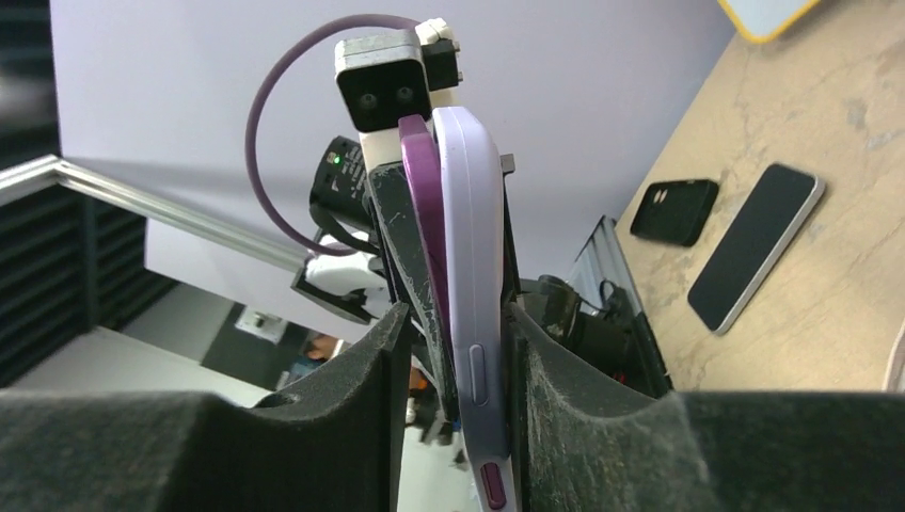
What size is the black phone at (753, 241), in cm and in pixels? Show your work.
Real size ≈ 14.3 cm
Edge pixels: (701, 319), (801, 172)
Size in pixels = sqrt((801 - 701)^2 + (319 - 172)^2) = 178 px
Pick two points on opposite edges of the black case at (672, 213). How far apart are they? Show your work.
Real size ≈ 7.6 cm
Edge pixels: (661, 241), (685, 181)
Size in pixels = sqrt((685 - 661)^2 + (241 - 181)^2) = 65 px
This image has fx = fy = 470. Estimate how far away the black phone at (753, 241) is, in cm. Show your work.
Distance = focal length * real size / size in pixels = 470 * 14.3 / 178 = 37.8 cm
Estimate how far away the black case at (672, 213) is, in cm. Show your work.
Distance = focal length * real size / size in pixels = 470 * 7.6 / 65 = 55.0 cm
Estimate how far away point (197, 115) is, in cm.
74.7
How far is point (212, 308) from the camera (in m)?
3.514
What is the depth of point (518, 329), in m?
0.115
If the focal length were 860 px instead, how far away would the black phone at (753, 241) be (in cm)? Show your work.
Distance = focal length * real size / size in pixels = 860 * 14.3 / 178 = 69.1 cm
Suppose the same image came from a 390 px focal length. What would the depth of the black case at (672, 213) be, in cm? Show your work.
Distance = focal length * real size / size in pixels = 390 * 7.6 / 65 = 45.6 cm
